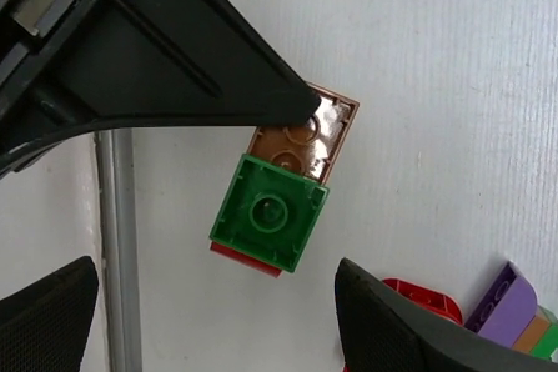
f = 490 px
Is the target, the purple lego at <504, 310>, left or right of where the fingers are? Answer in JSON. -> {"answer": "right"}
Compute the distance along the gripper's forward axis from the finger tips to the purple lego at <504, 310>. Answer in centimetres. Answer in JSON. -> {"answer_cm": 5.4}
